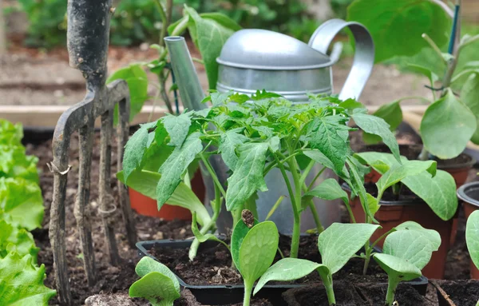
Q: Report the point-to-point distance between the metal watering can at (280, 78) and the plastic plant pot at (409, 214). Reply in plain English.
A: I'd say 23.5 cm.
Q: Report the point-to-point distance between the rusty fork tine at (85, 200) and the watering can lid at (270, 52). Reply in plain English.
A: I'd say 29.2 cm.
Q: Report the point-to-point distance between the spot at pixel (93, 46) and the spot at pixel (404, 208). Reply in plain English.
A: I'd say 43.0 cm.
